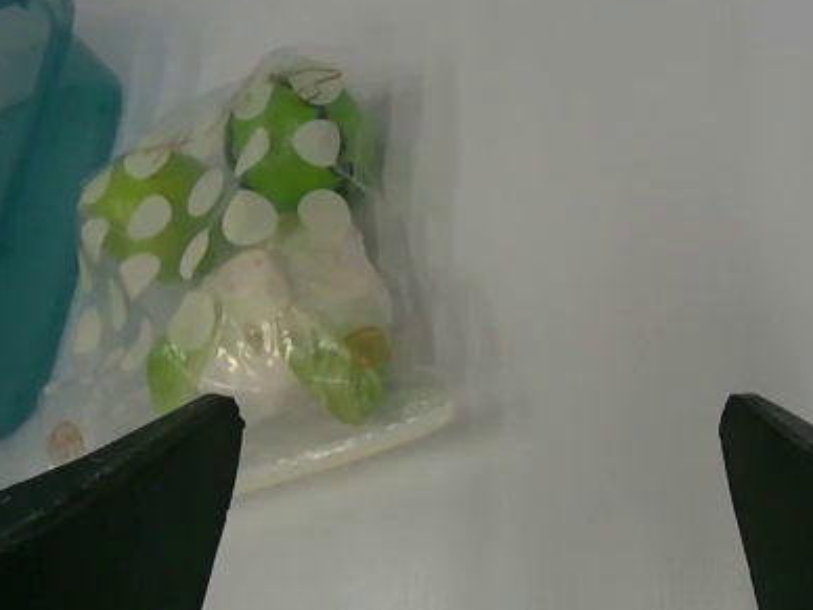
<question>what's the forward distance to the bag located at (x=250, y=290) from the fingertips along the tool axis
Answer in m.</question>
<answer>0.178</answer>
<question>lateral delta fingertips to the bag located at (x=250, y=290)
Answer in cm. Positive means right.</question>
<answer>-11.6</answer>
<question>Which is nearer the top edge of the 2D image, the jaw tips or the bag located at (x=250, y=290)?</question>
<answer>the bag located at (x=250, y=290)</answer>
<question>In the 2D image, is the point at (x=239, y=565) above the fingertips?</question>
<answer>no</answer>
